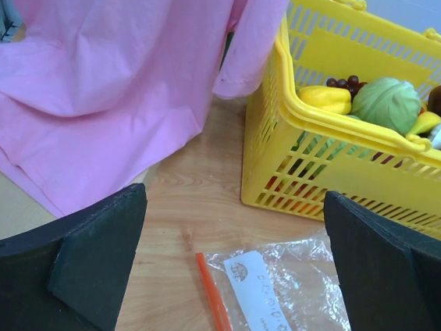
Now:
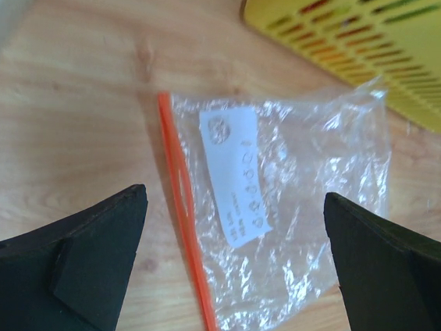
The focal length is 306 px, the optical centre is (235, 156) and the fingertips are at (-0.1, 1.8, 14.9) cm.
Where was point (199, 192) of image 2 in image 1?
[234, 320]
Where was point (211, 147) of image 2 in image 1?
[236, 285]
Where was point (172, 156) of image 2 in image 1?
[211, 295]
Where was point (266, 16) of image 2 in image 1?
[251, 196]
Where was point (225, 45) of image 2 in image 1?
[235, 219]
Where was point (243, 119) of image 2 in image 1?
[253, 260]
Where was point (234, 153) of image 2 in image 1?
[254, 286]
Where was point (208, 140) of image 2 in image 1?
[234, 280]
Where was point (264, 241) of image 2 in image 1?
out of view
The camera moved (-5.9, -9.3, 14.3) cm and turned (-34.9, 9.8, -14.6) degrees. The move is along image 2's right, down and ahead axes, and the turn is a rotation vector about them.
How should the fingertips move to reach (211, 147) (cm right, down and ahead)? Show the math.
Same point in image 1: (236, 285)
Lens distortion: small
With the camera's turn undone = (236, 285) rotated by (34.9, -9.8, 14.6) degrees = (176, 82)
Parallax in y = 82 - 147 = -65 px
Pixels from centre = 82 - 156 = -74 px
Depth = (focal length * move down - pixels from centre * move ahead) / parallax = (306 * (-9.3) - (-74) * 14.3) / (-65) = (-2845.8 - (-1058.2)) / (-65) = -1787.6 / (-65) = 27.5 cm
Right of the camera = (x - centre x) * depth / focal length = (211 - 235) * 27.5 / 306 = -2.2 cm
Down from the camera = (y - centre y) * depth / focal length = (147 - 156) * 27.5 / 306 = -0.8 cm
From the fingertips = (right, down, depth) - fingertips = (-2.2, -0.8, 27.5) - (-0.1, 1.8, 14.9) = (-2.1, -2.6, 12.6) cm
Would the fingertips close on that exact spot? no
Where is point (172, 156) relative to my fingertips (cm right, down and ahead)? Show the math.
Same point in image 1: (211, 295)
Lens distortion: small
With the camera's turn undone = (211, 295) rotated by (34.9, -9.8, 14.6) degrees = (150, 85)
Parallax in y = 85 - 156 = -71 px
Pixels from centre = 85 - 156 = -71 px
Depth = (focal length * move down - pixels from centre * move ahead) / parallax = (306 * (-9.3) - (-71) * 14.3) / (-71) = (-2845.8 - (-1015.3)) / (-71) = -1830.5 / (-71) = 25.8 cm
Right of the camera = (x - centre x) * depth / focal length = (172 - 235) * 25.8 / 306 = -5.3 cm
Down from the camera = (y - centre y) * depth / focal length = (156 - 156) * 25.8 / 306 = 0.0 cm
From the fingertips = (right, down, depth) - fingertips = (-5.3, 0.0, 25.8) - (-0.1, 1.8, 14.9) = (-5.2, -1.8, 10.9) cm
Would the fingertips close on that exact spot? no
